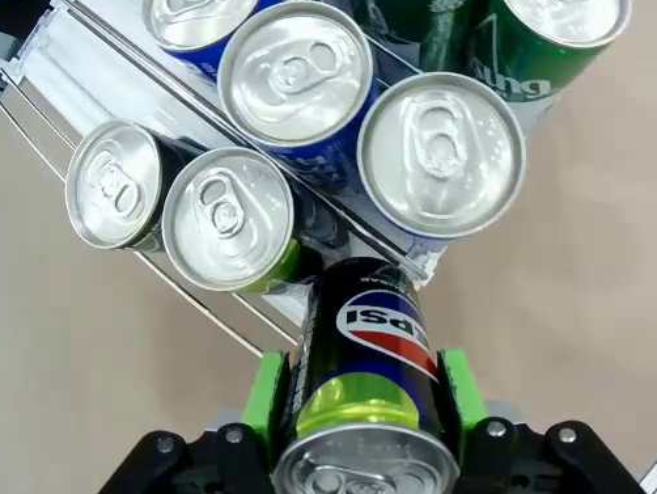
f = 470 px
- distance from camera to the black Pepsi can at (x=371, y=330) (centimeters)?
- 13.9 centimeters
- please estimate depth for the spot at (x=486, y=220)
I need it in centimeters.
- 13.7 centimeters
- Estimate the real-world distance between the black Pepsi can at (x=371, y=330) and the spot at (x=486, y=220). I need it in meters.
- 0.048 meters
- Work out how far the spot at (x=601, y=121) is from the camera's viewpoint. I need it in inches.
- 10.3 inches
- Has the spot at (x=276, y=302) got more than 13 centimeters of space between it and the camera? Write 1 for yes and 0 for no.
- 1
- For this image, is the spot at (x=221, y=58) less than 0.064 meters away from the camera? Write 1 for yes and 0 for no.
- 0
